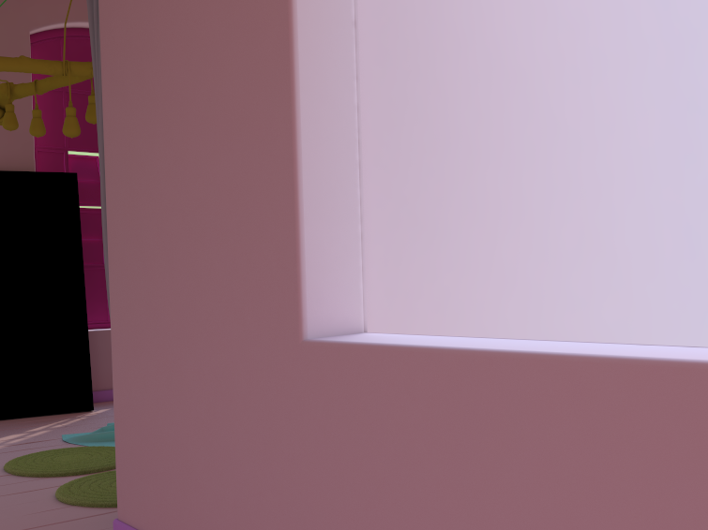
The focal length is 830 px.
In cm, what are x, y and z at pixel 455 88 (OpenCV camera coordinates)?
(35, -62, 294)

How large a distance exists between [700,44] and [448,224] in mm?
1913

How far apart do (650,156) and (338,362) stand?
209cm

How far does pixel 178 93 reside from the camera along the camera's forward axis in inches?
117

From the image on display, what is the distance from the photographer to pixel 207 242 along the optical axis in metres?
2.83

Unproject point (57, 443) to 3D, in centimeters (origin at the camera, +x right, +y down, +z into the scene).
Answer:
(-213, 129, 591)

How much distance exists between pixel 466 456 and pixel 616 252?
189 cm

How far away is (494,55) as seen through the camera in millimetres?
3073

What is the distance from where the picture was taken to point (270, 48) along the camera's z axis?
2510mm

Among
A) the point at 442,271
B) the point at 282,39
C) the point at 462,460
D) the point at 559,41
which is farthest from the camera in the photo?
the point at 559,41

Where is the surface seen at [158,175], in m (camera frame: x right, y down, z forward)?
(-0.73, -0.33, 3.11)

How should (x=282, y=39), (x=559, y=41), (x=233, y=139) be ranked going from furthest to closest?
(x=559, y=41) > (x=233, y=139) > (x=282, y=39)

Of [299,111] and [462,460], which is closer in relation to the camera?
[462,460]

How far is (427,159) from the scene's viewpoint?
2844 millimetres

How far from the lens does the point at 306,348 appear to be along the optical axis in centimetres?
238

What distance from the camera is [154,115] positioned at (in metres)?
3.13

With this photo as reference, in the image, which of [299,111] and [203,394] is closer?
[299,111]

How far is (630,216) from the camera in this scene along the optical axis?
3.58 metres

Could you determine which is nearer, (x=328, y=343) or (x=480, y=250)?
(x=328, y=343)

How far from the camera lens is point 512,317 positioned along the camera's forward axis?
3088mm

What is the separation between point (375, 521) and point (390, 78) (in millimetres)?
1418

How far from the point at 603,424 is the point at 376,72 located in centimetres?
150

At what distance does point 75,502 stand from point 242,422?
6.37 feet
